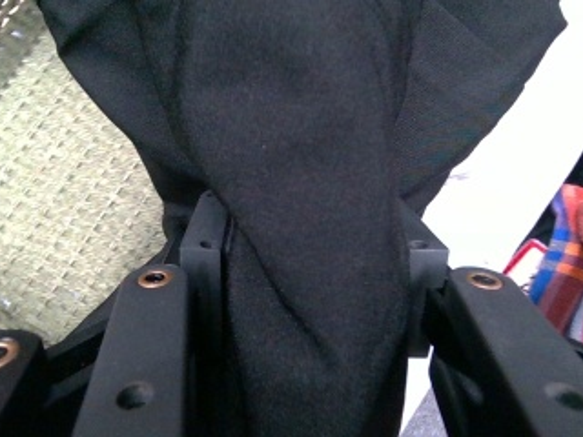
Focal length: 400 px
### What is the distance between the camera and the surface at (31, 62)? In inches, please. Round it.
14 inches

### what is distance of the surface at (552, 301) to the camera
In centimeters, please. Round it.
34 centimeters

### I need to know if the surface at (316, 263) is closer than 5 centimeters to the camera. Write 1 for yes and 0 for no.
0

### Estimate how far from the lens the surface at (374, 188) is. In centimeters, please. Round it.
7 centimeters

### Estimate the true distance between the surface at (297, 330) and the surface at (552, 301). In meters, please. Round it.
0.35 meters

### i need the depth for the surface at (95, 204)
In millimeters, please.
330 millimeters

